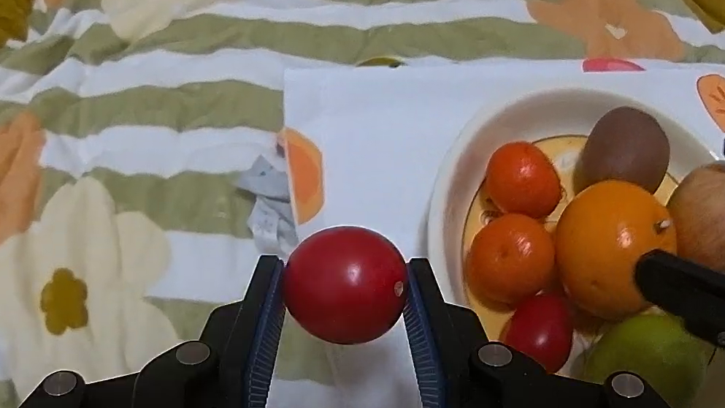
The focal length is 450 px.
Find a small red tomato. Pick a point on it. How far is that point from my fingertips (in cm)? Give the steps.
Where the fingertips would meet: pixel (342, 273), depth ≈ 13.1 cm
Small red tomato: pixel (345, 276), depth ≈ 10.4 cm
Ahead = object depth − fingertip depth = 10.4 − 13.1 = -2.7 cm
Right of the fingertips ≈ 0.1 cm
Down from the fingertips ≈ -0.6 cm
Distance = √(ahead² + right² + down²) = √((-2.7)² + 0.1² + (-0.6)²) = 2.8 cm
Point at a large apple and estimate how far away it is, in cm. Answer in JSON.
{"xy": [722, 210], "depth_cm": 14.0}
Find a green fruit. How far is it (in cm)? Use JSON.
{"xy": [649, 346], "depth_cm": 12.5}
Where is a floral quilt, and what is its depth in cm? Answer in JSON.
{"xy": [85, 85], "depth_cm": 55.8}
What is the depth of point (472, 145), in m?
0.20
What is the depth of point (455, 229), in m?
0.19
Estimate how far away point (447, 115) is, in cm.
26.1
